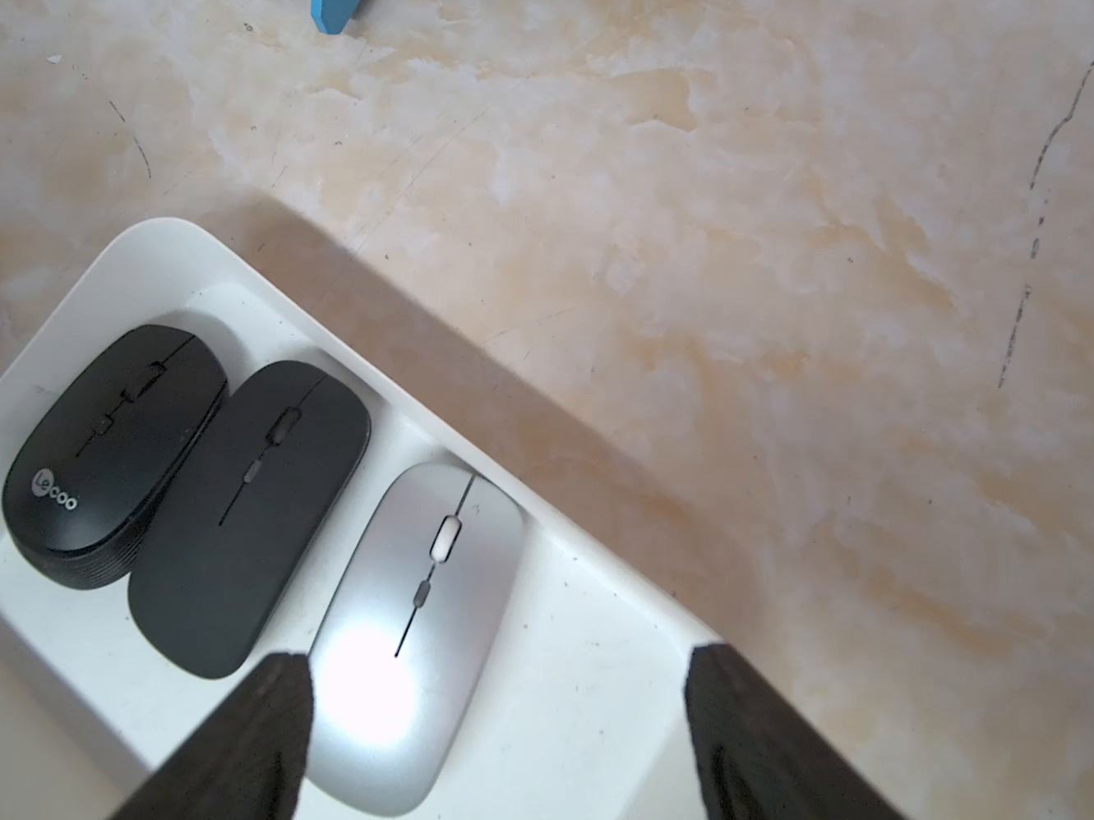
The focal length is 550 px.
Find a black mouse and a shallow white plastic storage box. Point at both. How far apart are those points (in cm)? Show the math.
Black mouse: pixel (275, 456), depth ≈ 20.1 cm
Shallow white plastic storage box: pixel (2, 679), depth ≈ 21.7 cm
Difference in the image plane ≈ 14.2 cm
Depth difference = 21.7 − 20.1 = 1.6 cm
Total distance = √(difference in the image plane² + depth difference²) = √(14.2² + 1.6²) = 14.3 cm
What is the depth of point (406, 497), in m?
0.203
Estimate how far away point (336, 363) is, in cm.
23.4
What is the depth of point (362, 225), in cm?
24.7
